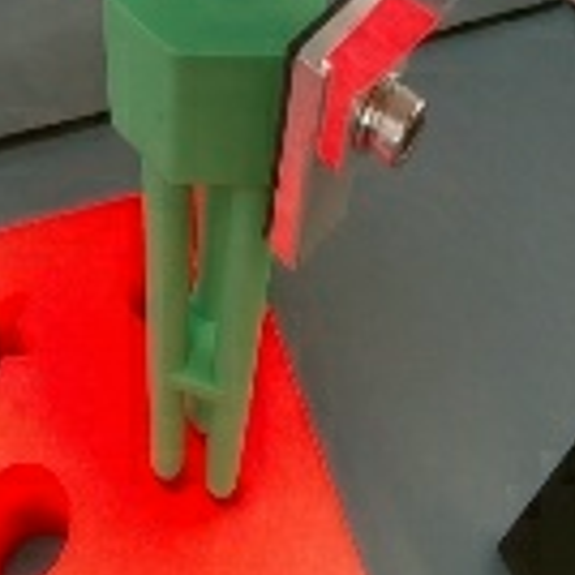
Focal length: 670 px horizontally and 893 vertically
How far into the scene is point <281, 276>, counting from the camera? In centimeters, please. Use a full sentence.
The camera sees point <281, 276> at a depth of 36.1 cm.
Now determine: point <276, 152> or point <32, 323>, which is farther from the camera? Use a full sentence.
Of point <276, 152> and point <32, 323>, the more distant from the viewpoint is point <32, 323>.
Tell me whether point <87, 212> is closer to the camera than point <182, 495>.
no
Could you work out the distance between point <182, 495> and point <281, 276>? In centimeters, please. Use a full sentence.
Measured in 3D, the distance from point <182, 495> to point <281, 276> is 13.7 cm.
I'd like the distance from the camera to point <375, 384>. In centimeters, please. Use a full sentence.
From the lens, point <375, 384> is about 33.8 cm away.
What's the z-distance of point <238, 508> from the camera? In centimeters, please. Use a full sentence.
By my estimate, point <238, 508> is 24.4 cm from the camera.
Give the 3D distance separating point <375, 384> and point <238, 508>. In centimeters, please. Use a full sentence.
The Euclidean distance from point <375, 384> to point <238, 508> measures 11.4 cm.
